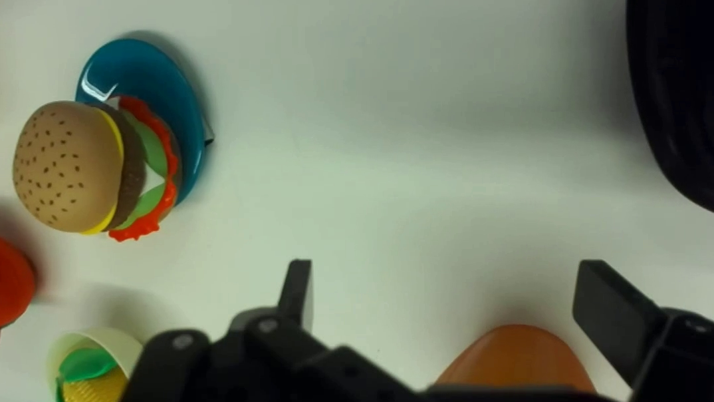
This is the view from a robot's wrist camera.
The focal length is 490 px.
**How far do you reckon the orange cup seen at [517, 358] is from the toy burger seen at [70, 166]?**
Straight line: 210 millimetres.

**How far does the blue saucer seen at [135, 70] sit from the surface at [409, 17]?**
About 154 millimetres, straight-line.

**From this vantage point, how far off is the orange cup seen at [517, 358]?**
Maybe 187 millimetres.

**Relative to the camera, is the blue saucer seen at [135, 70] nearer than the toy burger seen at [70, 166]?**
no

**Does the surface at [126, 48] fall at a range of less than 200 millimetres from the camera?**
no

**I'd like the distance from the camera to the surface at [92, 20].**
The surface at [92, 20] sits about 286 millimetres away.

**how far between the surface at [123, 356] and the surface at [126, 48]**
Roughly 182 millimetres in a straight line.

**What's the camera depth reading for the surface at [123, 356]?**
The camera is 294 millimetres from the surface at [123, 356].

